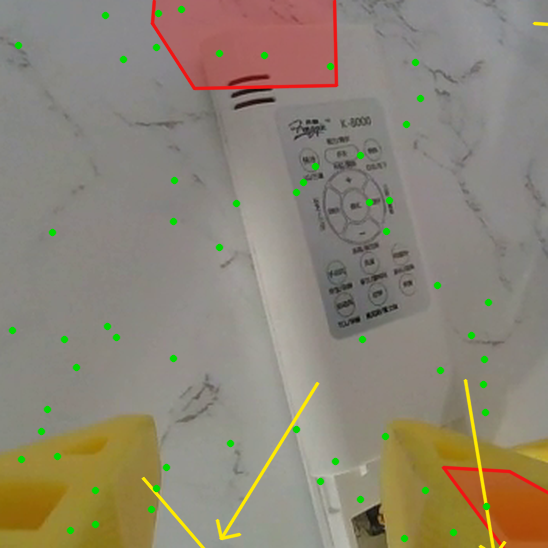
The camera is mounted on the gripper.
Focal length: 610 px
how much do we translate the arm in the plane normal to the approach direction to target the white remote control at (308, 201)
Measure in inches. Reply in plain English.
Approximately 0.3 inches to the right and 0.4 inches up.
